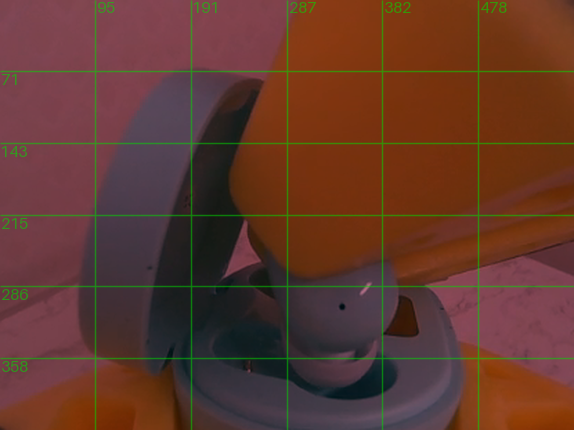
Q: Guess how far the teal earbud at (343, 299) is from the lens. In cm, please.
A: 5.8 centimeters
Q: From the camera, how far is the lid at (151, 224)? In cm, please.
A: 5.3 centimeters
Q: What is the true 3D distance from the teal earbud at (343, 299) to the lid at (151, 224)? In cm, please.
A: 2.1 centimeters
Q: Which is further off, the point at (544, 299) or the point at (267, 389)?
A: the point at (544, 299)
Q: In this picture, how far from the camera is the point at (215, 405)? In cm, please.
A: 6.2 centimeters
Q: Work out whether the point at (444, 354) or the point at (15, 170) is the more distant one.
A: the point at (15, 170)
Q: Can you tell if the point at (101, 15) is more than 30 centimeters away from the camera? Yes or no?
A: yes
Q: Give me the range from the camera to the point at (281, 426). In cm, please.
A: 5.8 centimeters
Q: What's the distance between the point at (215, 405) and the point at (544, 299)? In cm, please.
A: 63.7 centimeters
